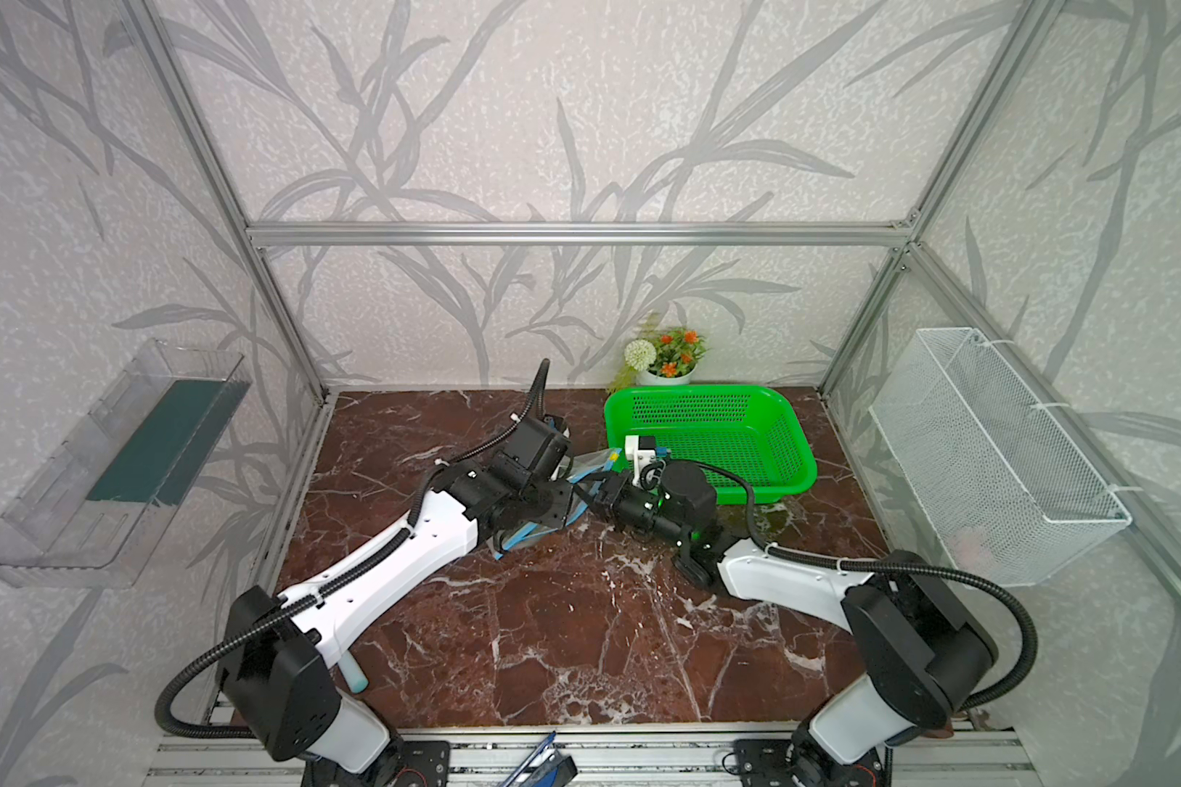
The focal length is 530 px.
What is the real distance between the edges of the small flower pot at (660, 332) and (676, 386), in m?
0.118
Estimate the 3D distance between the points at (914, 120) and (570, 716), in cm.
106.2
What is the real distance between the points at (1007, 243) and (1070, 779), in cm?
74.4
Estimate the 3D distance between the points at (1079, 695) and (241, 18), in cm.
143.0
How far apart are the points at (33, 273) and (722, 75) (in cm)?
92.4
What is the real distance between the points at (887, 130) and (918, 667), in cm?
82.1
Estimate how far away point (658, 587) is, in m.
0.925
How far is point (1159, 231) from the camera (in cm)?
59.8
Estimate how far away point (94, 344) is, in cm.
66.8
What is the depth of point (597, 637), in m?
0.877
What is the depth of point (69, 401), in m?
0.634
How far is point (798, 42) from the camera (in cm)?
76.3
